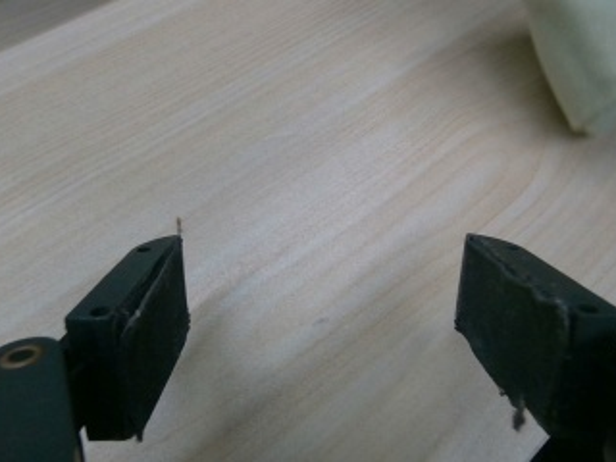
Let me know the depth of the surface at 439,210. Give it in millimeters.
132
In this picture, how far from the camera is the surface at 172,70? Give it in millimeters.
151
What's farther from the viewpoint: the surface at 178,145 or the surface at 282,432?
surface at 178,145
How far into the scene is the surface at 428,353, counting from the camera? Give it in millimeters.
114
Let me know the depth of the surface at 384,297. Give it in millimeters.
119
